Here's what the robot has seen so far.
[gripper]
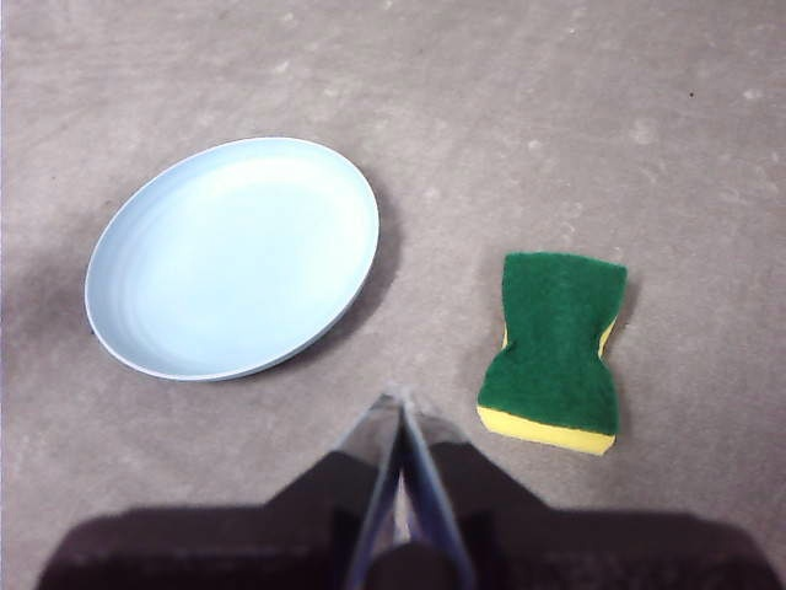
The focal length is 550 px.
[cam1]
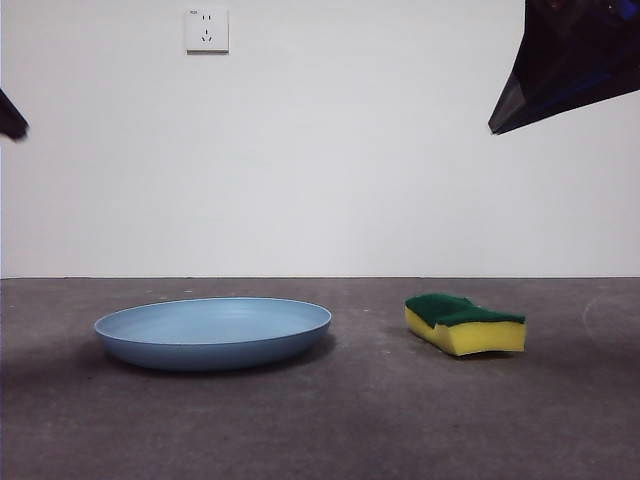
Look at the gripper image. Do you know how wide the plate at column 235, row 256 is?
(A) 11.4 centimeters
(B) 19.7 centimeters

B

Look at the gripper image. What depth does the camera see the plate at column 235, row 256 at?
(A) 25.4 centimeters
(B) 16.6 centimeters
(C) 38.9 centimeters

C

